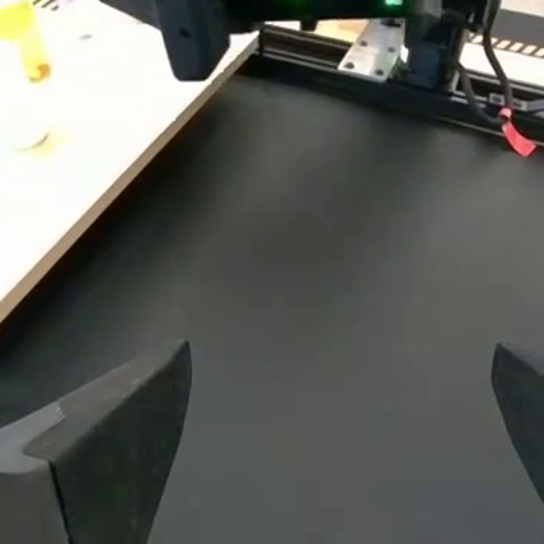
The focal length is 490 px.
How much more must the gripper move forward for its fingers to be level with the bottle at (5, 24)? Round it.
approximately 30cm

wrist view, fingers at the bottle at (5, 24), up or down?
up

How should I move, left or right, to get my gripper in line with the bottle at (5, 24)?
left

